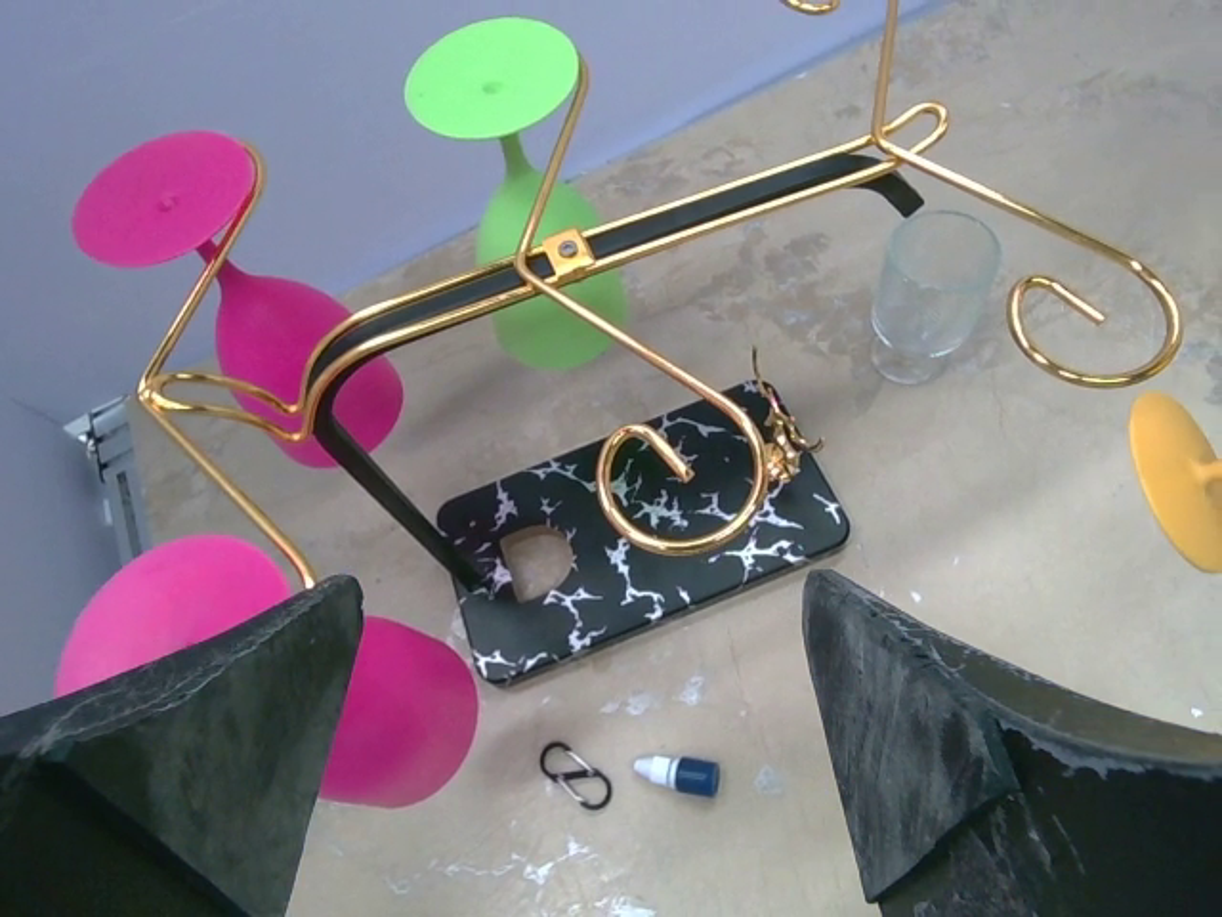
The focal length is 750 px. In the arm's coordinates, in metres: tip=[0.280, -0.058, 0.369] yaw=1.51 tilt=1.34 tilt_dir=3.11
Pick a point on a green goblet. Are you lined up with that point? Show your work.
Green goblet: at (493, 77)
Where the gripper would land, going straight down: (688, 776)
Offset right in the picture ≈ -0.052 m
Offset up in the picture ≈ 0.251 m
Picture right, in the arm's axes = (cos(yaw), sin(yaw)) = (cos(1.51), sin(1.51)) = (0.061, 0.998)
Picture up, in the arm's axes = (-sin(yaw), cos(yaw)) = (-0.998, 0.061)
Move = offset right × picture right + offset up × picture up = -0.052 × (0.061, 0.998) + 0.251 × (-0.998, 0.061) = (-0.254, -0.037) m
Goal = tip + move = (0.280, -0.058) + (-0.254, -0.037) = (0.026, -0.095) m
Length of the move = √((-0.254)² + (-0.037)²) = 0.257 m
Lined up (within 0.02 m)? 0.257 ≥ 0.02, so no
